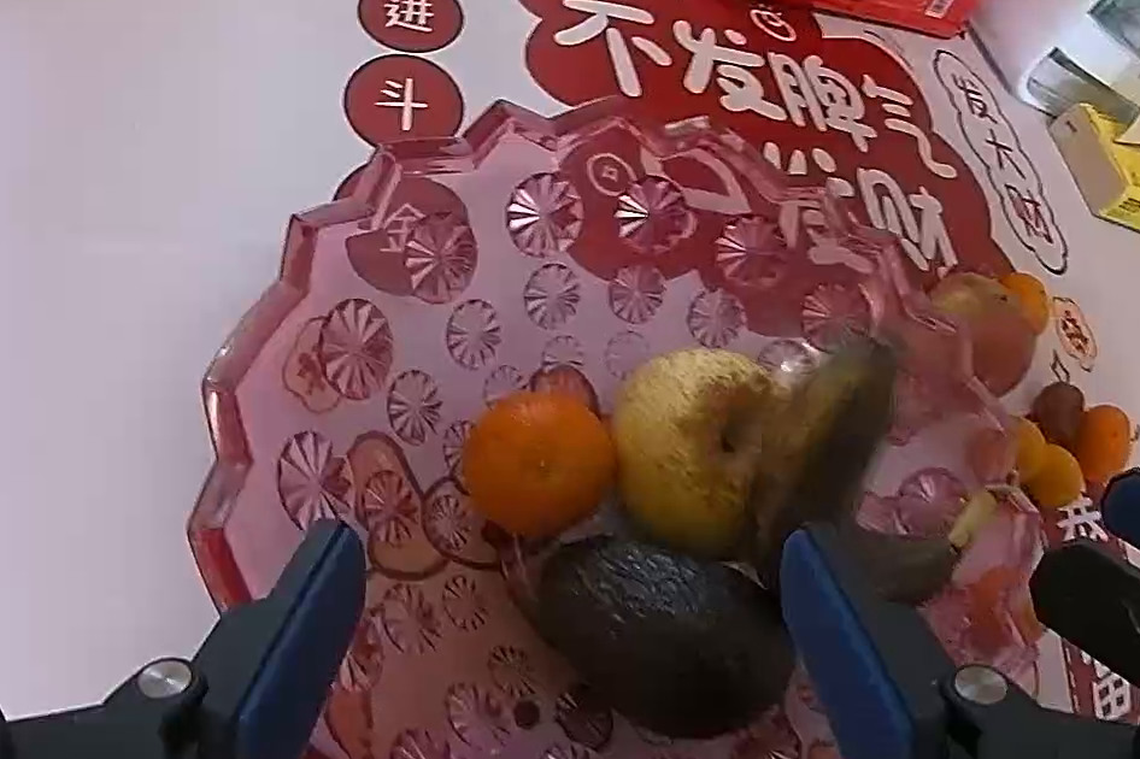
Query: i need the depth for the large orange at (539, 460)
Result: 21.8 cm
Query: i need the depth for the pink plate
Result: 24.8 cm
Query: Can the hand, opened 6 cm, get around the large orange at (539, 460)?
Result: yes
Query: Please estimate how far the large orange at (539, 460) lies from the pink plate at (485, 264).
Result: 7.1 cm
